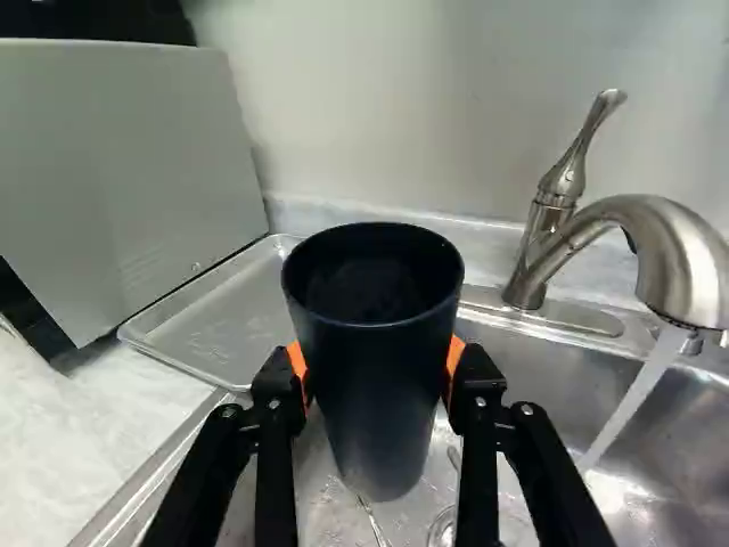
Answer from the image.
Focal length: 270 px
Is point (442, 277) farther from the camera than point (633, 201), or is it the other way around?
point (633, 201)
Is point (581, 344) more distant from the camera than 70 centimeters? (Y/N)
N
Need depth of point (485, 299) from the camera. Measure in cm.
40.6
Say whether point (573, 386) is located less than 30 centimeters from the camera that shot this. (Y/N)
N
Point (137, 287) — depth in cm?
34.7
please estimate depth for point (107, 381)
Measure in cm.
30.5
